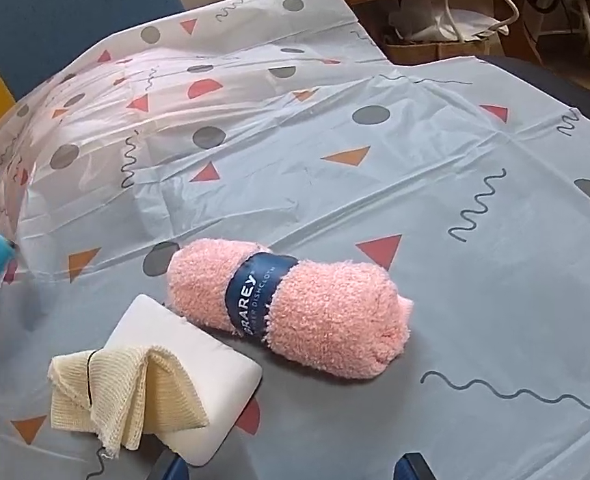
**Am I right that the surface at (70, 240) is closer to the camera than the white sponge @ (225, 372), or not?**
no

**Tell me the distance from the camera to the tablecloth @ (539, 294).**
roughly 19.2 centimetres

**What depth would a depth sensor at the camera report for the rolled pink towel @ (293, 307)?**
roughly 18.3 centimetres

**How far do you reckon the tablecloth @ (539, 294) is from the white sponge @ (225, 372)?**
roughly 16.5 centimetres

**depth from camera for the folded cream cloth @ (126, 393)**
roughly 14.4 centimetres

**please estimate depth for the surface at (286, 188)**
roughly 30.0 centimetres

**So which is further, the surface at (316, 362) or the surface at (16, 413)?**
the surface at (16, 413)

